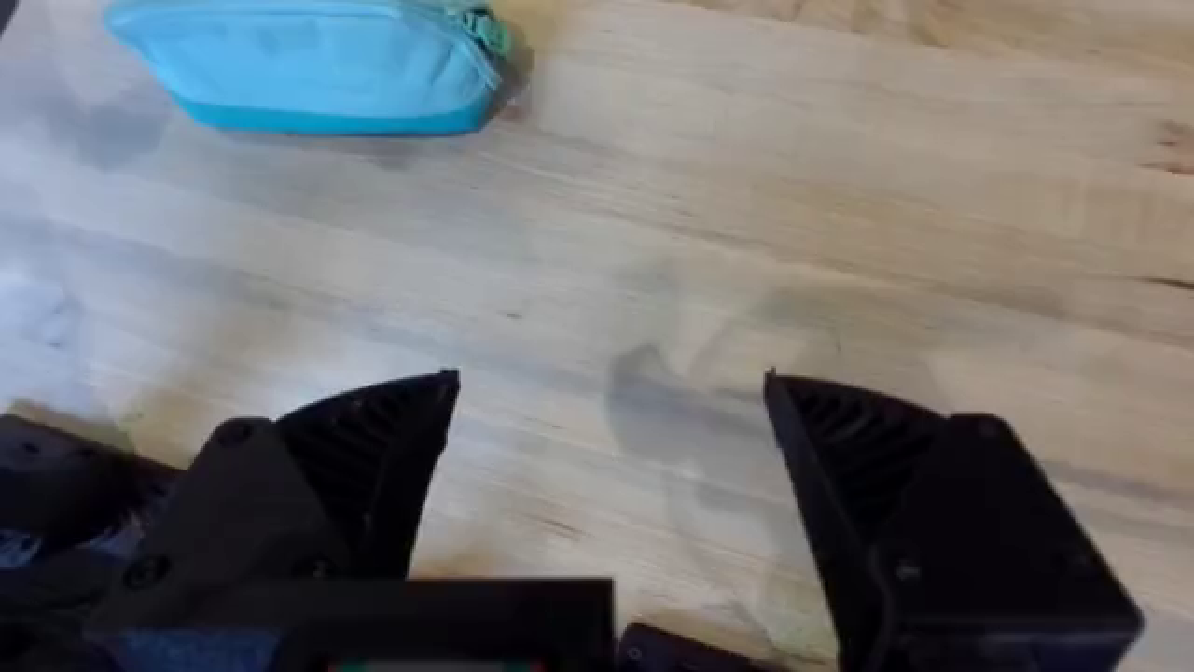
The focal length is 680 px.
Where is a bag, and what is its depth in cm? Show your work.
Pixel: (306, 68)
Edge pixels: (150, 68), (527, 68)
Apparent size = 527 - 150 = 377 px
Real size ~ 23.0 cm
Depth = focal length * real size / apparent size = 680 * 23.0 / 377 = 41.5 cm
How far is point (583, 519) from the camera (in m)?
0.439
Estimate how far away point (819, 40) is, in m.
0.404
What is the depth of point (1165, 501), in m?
0.378
